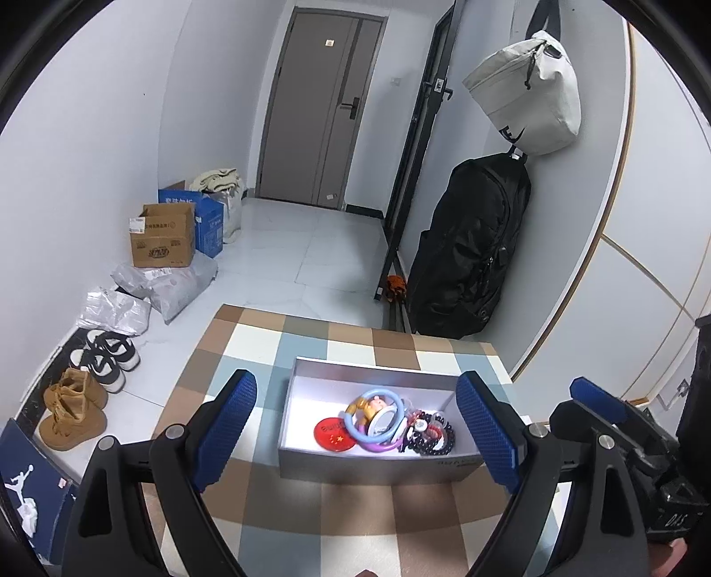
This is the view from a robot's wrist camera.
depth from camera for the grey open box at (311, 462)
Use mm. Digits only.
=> 176
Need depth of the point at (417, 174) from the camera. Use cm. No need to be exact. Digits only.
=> 94
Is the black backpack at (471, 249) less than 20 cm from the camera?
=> no
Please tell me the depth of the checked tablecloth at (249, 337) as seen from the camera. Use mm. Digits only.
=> 335
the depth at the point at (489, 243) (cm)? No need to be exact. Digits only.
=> 47
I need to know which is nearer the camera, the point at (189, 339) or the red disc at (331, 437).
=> red disc at (331, 437)
